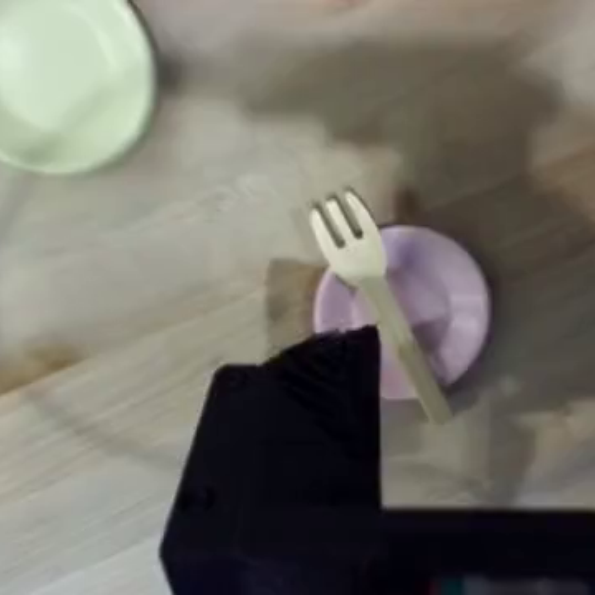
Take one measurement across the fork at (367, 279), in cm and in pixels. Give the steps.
Physical span: about 11.2 cm
Opposite edges: (329, 196), (434, 422)
Apparent span = sqrt((434 - 329)^2 + (422 - 196)^2) = 249 px
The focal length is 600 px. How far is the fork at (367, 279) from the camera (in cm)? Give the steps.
Depth = focal length * physical span / apparent span = 600 * 11.2 / 249 = 27.0 cm
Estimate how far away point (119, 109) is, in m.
0.238
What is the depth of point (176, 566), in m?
0.100
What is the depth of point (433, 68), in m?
0.255
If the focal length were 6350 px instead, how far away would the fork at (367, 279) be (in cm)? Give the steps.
Depth = focal length * physical span / apparent span = 6350 * 11.2 / 249 = 285.6 cm
